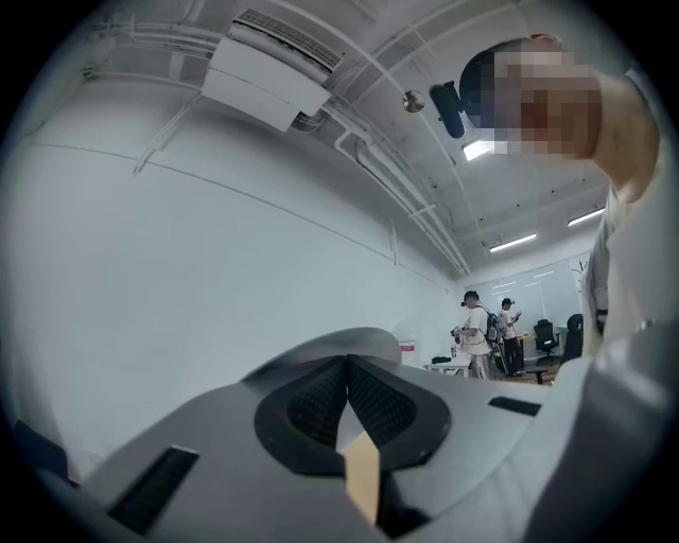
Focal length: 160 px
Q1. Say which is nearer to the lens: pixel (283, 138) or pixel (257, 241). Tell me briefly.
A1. Of pixel (283, 138) and pixel (257, 241), the camera is closer to pixel (257, 241).

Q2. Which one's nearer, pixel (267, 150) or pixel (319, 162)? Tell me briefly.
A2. Looking at pixel (267, 150) and pixel (319, 162), what sits nearer the lens is pixel (267, 150).

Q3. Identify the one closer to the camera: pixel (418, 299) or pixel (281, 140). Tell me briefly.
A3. Between pixel (418, 299) and pixel (281, 140), the one that comes first in depth is pixel (281, 140).

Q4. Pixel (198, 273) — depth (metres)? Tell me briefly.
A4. The camera sees pixel (198, 273) at a depth of 0.67 meters.

